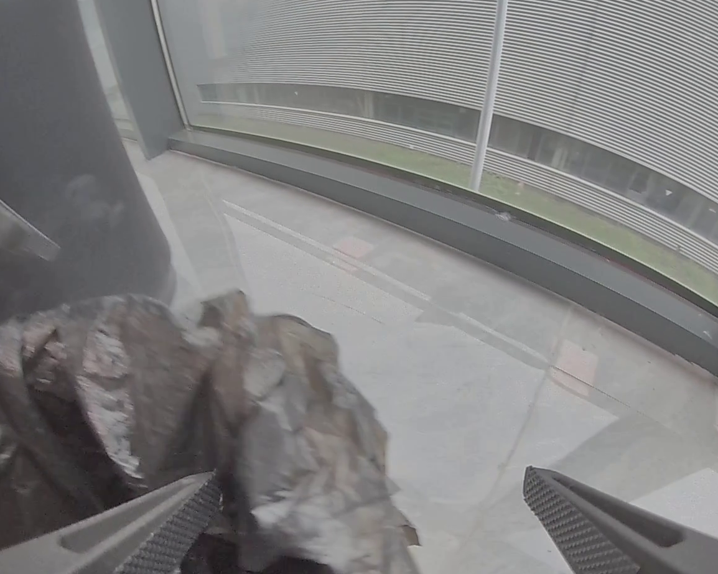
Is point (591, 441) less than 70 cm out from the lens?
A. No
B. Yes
B
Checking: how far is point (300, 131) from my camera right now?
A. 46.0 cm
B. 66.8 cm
B
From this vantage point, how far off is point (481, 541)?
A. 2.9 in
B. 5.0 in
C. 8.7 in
C
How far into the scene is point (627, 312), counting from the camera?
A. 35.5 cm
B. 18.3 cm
A
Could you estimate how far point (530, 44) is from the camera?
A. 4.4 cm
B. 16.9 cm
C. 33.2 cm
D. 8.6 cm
C
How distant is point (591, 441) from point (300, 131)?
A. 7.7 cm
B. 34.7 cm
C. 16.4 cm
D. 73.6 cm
D
